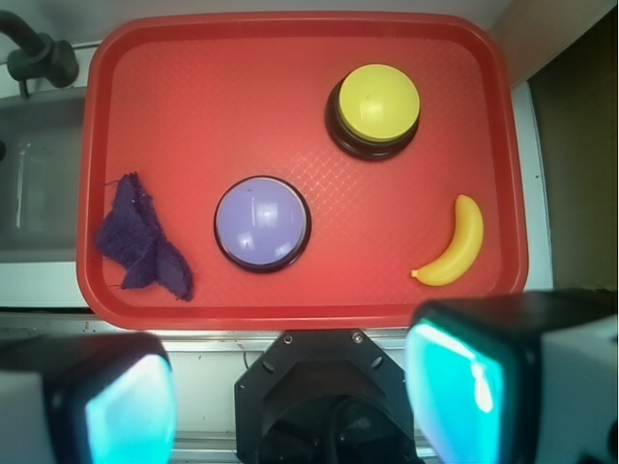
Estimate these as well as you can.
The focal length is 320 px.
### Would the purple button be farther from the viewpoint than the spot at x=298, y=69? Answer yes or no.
no

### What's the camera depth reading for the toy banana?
The toy banana sits about 28.8 cm away.

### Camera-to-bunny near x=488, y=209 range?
There isn't a bunny in this view.

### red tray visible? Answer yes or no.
yes

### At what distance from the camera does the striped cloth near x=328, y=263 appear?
I don't see the striped cloth anywhere in the frame.

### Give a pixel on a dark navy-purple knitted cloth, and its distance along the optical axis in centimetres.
x=140, y=242, 27.5 cm

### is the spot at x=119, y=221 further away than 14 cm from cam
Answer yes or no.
yes

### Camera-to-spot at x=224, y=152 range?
Somewhere near 30.0 cm.

